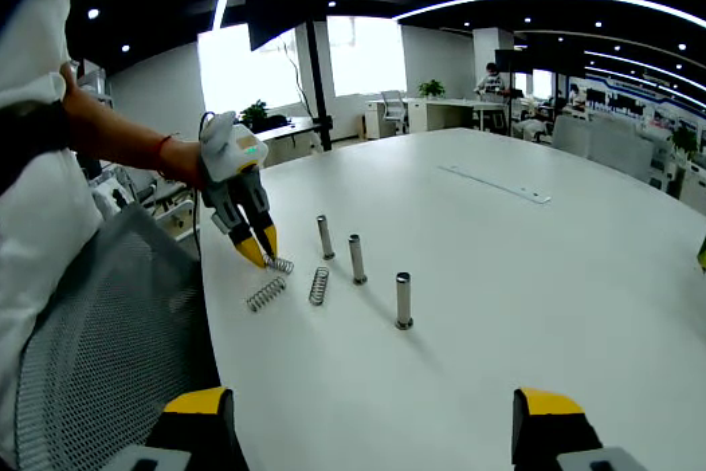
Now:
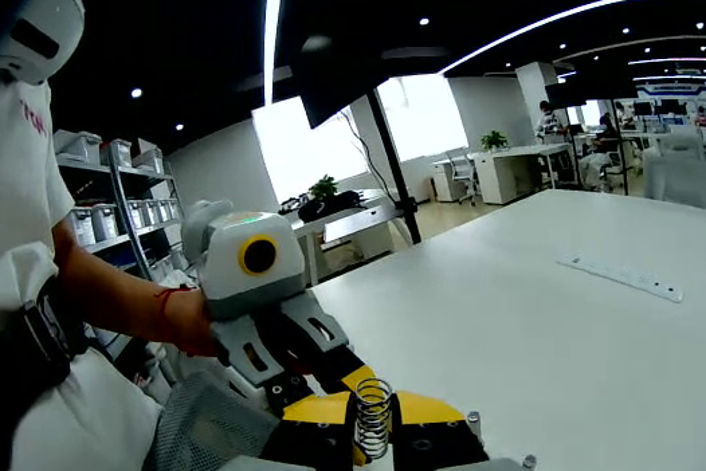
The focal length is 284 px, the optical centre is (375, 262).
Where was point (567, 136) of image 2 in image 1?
[506, 98]
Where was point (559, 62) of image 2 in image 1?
[520, 33]
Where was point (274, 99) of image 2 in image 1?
[222, 25]
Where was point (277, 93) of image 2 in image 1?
[227, 18]
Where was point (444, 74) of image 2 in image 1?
[399, 21]
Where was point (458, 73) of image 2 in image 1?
[413, 22]
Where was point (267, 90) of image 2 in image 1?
[218, 15]
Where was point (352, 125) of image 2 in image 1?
[290, 54]
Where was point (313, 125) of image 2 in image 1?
[253, 48]
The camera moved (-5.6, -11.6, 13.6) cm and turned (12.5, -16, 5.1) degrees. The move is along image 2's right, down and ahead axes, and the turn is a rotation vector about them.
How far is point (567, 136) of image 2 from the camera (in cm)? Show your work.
Same point in image 1: (506, 98)
Lens distortion: too large to triangulate
Depth by eye ≈ 311.0 cm
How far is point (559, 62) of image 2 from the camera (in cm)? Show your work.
Same point in image 1: (520, 33)
Lens distortion: too large to triangulate
Depth by eye ≈ 387.1 cm
